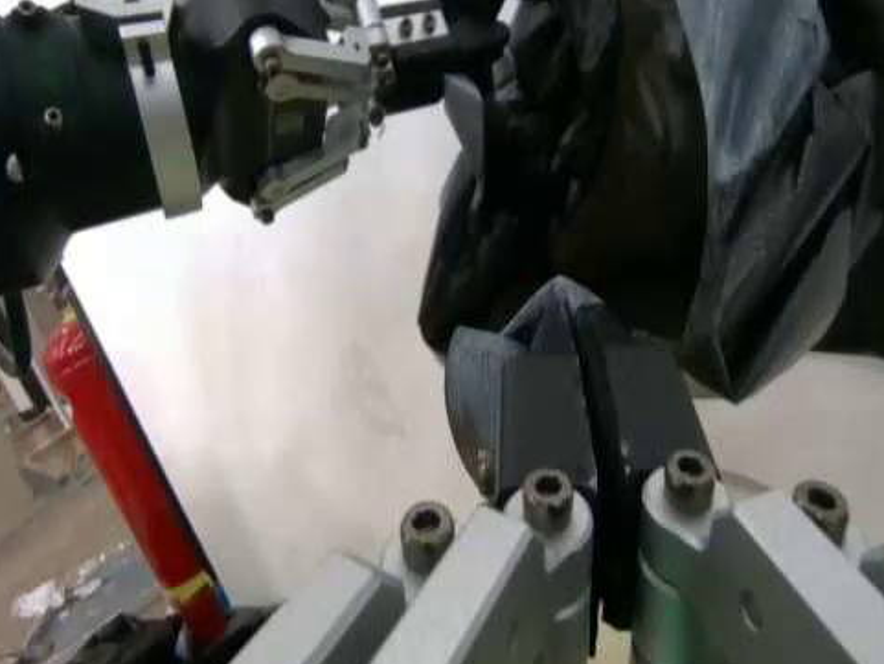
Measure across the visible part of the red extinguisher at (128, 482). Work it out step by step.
Real size ≈ 7.7 cm
Opposite edges: (111, 491), (159, 467)
Apparent size = √((159 - 111)² + (491 - 467)²) = 54 px
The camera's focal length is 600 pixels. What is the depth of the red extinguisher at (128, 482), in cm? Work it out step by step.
Depth = focal length · real size / apparent size = 600 · 7.7 / 54 = 85.6 cm
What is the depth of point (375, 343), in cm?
58.7
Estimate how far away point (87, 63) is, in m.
0.178
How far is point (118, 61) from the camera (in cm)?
18.0
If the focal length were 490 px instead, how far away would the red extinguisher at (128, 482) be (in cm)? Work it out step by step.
Depth = focal length · real size / apparent size = 490 · 7.7 / 54 = 69.9 cm
